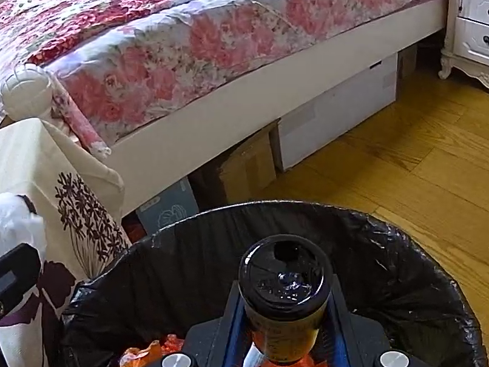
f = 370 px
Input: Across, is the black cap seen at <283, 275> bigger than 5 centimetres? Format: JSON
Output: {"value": false}
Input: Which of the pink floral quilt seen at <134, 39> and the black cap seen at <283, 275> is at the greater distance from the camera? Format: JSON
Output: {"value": "pink floral quilt"}
